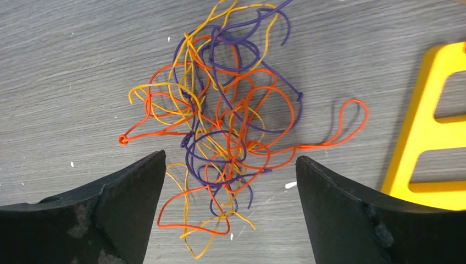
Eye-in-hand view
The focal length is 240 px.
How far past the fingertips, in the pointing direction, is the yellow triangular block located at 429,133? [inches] 0.9
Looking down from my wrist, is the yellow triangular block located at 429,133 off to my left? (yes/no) no
